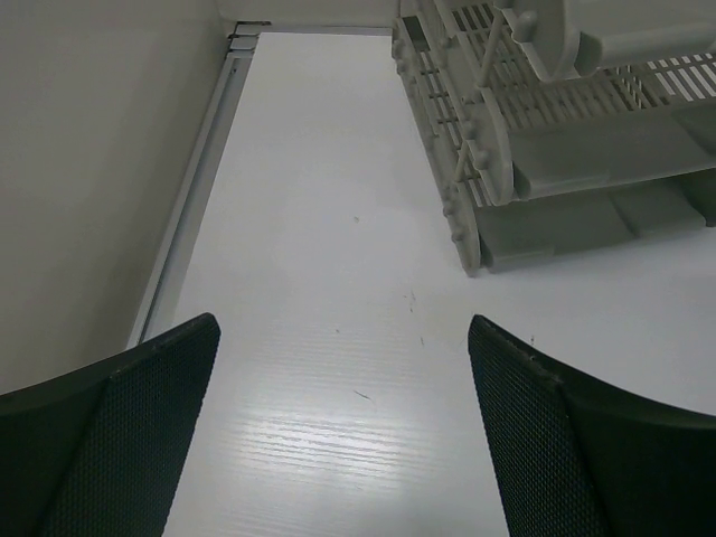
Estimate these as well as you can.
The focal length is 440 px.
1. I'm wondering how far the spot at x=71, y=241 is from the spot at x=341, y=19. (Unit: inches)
16.8
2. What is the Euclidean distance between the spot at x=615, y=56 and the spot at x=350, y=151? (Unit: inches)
11.7
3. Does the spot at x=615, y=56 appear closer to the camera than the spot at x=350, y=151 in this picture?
Yes
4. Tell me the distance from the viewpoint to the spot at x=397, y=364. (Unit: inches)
14.3
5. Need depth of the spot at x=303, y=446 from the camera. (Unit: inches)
13.3
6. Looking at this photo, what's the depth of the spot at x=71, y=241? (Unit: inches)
13.7
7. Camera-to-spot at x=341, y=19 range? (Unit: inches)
22.3
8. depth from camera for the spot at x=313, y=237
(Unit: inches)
16.6
